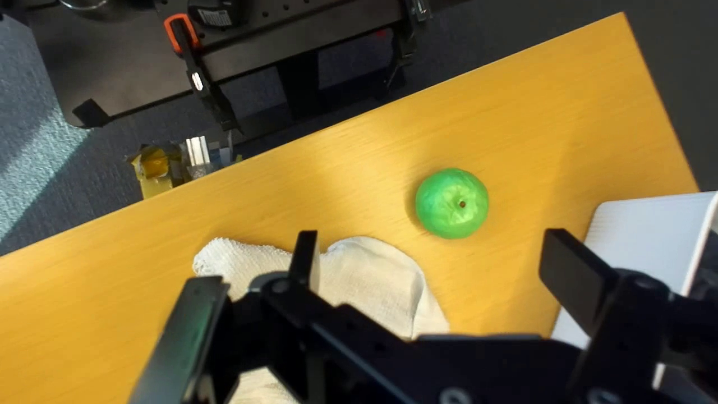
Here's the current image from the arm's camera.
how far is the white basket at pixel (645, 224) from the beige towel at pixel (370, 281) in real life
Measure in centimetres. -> 29.5
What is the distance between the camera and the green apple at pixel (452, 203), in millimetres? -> 431
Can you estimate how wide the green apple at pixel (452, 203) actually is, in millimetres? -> 78
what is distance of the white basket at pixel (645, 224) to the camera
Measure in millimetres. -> 425
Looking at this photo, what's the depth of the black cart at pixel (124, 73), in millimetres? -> 471
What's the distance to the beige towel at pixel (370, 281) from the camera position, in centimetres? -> 47.0
